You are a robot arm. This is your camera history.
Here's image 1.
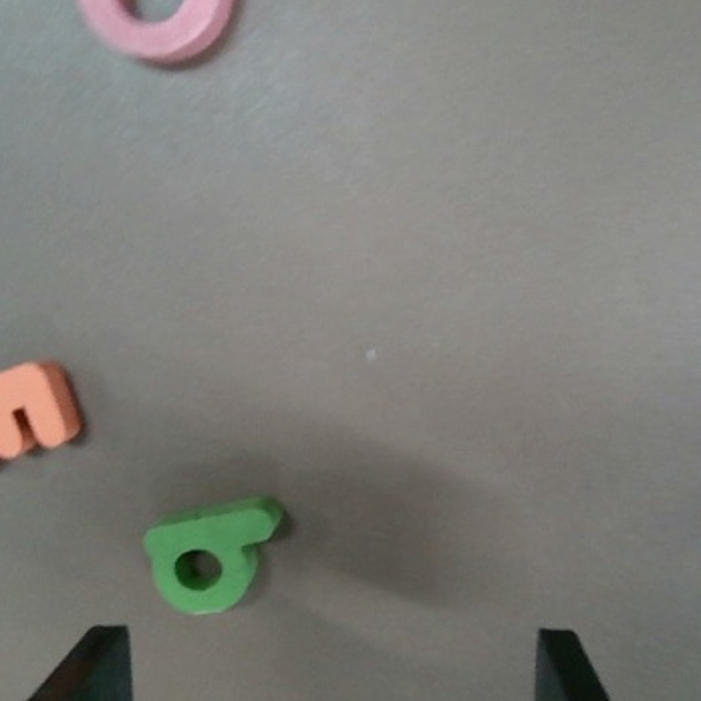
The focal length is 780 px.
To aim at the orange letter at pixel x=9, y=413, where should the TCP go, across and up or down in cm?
7.8 to the left and 5.3 up

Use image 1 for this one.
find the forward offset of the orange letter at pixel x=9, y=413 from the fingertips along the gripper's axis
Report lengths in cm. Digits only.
2.6

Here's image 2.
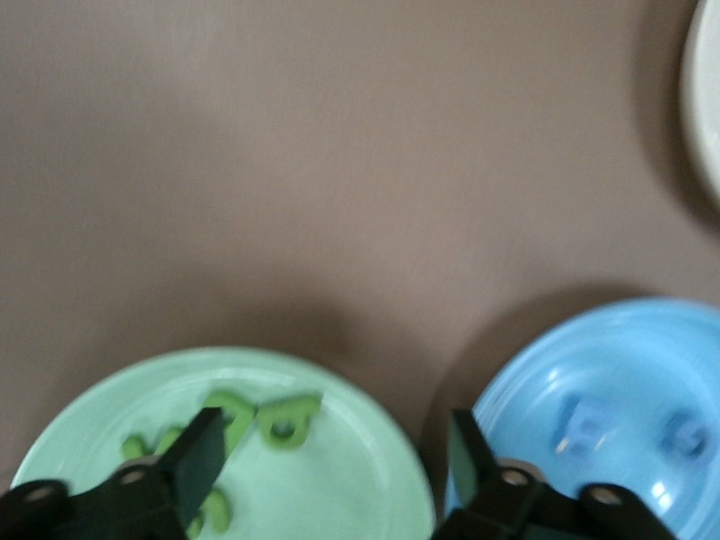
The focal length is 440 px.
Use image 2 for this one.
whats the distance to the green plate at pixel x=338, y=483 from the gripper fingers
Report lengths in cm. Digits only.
7.6

